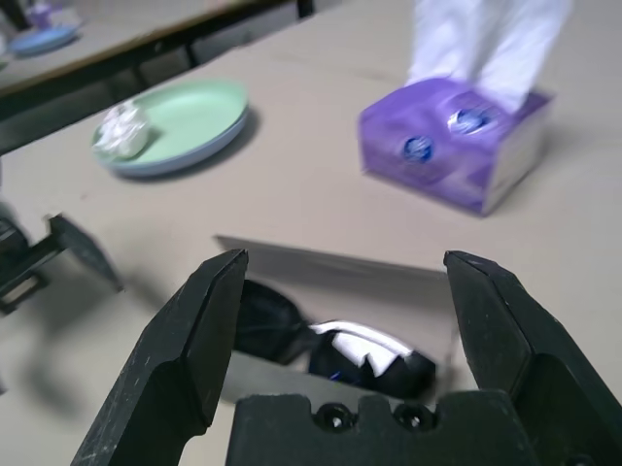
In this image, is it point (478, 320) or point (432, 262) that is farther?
point (432, 262)

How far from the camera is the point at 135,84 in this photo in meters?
1.19

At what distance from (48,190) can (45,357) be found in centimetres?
25.4

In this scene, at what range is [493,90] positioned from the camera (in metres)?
0.28

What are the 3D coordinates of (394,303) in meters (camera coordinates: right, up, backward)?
(0.052, -0.043, -0.233)

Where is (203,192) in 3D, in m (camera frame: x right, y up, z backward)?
(-0.105, 0.040, -0.383)

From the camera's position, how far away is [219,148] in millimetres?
417

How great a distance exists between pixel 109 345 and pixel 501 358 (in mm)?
257

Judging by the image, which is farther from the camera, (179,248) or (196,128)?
(196,128)

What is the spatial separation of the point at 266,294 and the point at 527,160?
23.6cm

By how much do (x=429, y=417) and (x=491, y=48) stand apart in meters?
0.29

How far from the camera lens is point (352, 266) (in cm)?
22.3

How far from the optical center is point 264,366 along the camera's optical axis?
0.657 feet

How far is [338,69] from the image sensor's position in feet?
1.86

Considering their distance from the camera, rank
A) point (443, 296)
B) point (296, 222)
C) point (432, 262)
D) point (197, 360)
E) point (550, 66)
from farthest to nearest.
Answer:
1. point (550, 66)
2. point (296, 222)
3. point (432, 262)
4. point (443, 296)
5. point (197, 360)

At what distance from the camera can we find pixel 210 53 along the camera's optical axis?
55.10 inches

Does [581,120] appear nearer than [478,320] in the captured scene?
No

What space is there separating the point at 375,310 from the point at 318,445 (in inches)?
7.50

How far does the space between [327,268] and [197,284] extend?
14.2 cm

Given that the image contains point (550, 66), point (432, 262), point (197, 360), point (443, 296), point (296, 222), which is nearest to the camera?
point (197, 360)

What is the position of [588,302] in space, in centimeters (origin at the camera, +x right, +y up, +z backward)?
(16.6, -4.1, -22.5)

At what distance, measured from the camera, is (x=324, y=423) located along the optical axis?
0.06 m

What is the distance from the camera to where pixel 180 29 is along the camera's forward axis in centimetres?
105.5
